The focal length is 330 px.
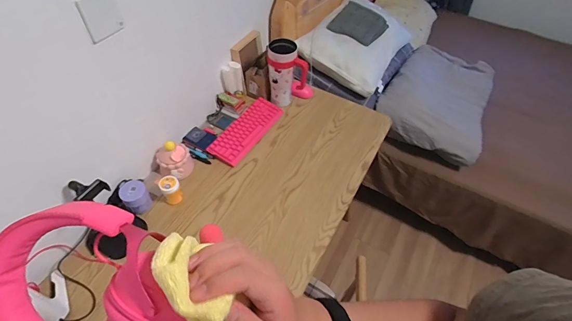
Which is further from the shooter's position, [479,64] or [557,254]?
[479,64]

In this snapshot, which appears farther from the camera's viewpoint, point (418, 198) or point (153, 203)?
point (418, 198)

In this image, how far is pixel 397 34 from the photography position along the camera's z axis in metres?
1.44

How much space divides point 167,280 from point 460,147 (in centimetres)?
128.8

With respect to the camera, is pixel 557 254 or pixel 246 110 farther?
pixel 557 254

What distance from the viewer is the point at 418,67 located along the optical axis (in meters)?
1.42

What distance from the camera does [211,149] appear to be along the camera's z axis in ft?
3.45

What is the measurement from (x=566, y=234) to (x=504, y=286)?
1196 mm

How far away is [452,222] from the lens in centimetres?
148.9

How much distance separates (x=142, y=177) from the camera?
3.261 ft

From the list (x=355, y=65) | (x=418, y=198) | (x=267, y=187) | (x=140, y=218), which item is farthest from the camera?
(x=418, y=198)

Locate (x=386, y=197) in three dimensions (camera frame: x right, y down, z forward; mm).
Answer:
(479, 178, 1579)

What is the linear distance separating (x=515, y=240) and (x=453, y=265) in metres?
0.30

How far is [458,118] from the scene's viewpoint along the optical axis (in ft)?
4.62

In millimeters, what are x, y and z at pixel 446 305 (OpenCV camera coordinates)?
(203, 183, 415)

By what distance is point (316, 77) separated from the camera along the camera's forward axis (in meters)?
1.34

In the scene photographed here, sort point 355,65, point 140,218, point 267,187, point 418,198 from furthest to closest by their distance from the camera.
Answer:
point 418,198, point 355,65, point 267,187, point 140,218

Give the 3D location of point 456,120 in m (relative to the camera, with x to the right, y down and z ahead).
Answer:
(0.733, -0.173, 1.419)

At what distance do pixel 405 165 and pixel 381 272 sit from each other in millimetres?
553

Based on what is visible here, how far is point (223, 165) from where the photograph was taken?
1.05 metres

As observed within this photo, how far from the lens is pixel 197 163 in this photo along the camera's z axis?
1053mm

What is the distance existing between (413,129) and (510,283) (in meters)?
1.02

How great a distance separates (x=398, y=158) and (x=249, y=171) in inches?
27.33
